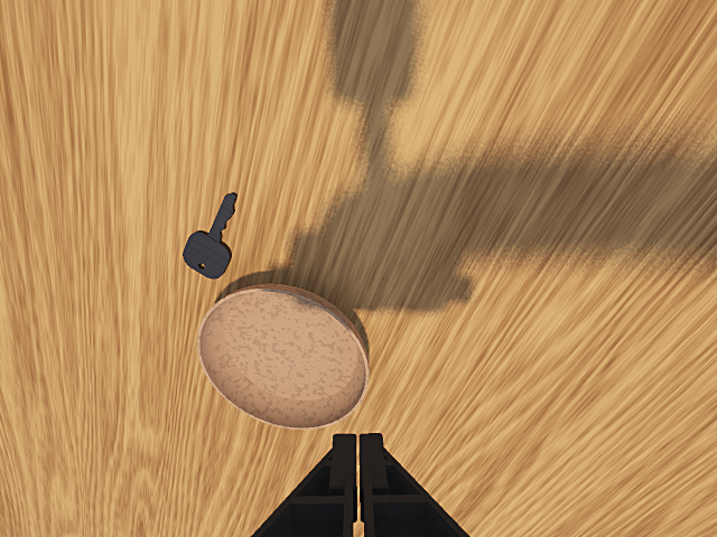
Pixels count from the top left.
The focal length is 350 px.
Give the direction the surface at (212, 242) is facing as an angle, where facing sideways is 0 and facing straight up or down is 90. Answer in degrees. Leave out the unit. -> 87
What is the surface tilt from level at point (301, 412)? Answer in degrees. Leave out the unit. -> 60
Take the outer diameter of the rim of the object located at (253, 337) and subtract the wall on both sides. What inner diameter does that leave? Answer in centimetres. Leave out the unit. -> 10.0
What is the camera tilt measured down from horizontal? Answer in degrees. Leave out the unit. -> 63
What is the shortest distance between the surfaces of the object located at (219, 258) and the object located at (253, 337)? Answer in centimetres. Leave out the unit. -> 1.3
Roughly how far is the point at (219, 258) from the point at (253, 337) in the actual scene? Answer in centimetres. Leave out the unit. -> 5.4
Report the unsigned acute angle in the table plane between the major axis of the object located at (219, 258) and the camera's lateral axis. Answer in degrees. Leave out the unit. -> 58
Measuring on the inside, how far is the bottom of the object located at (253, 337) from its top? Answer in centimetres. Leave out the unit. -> 1.6
